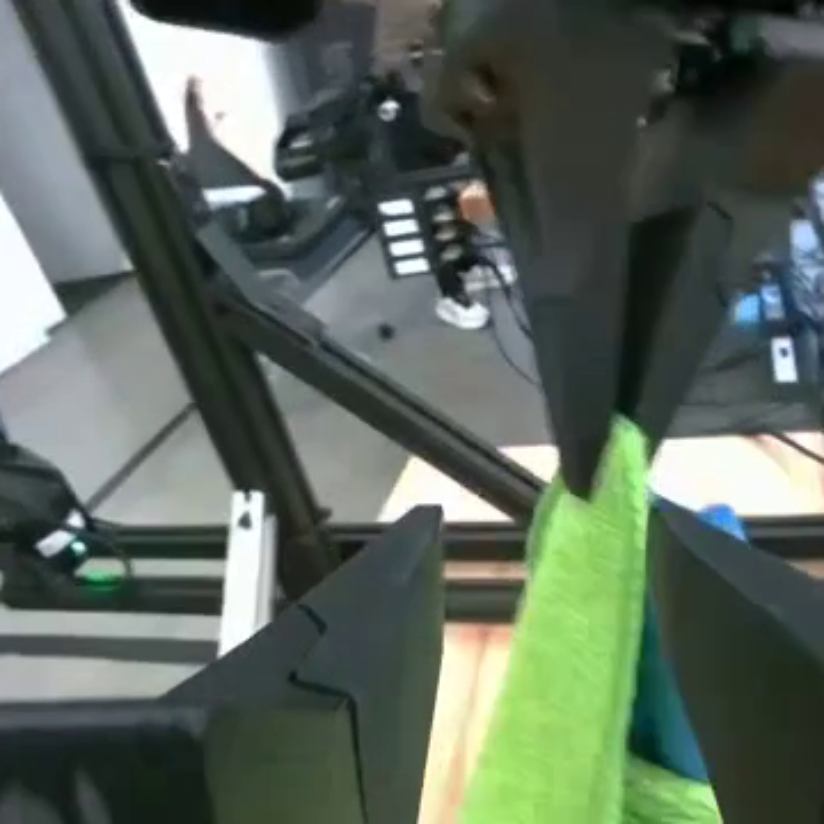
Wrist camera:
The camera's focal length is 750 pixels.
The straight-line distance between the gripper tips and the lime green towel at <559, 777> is 4 cm.
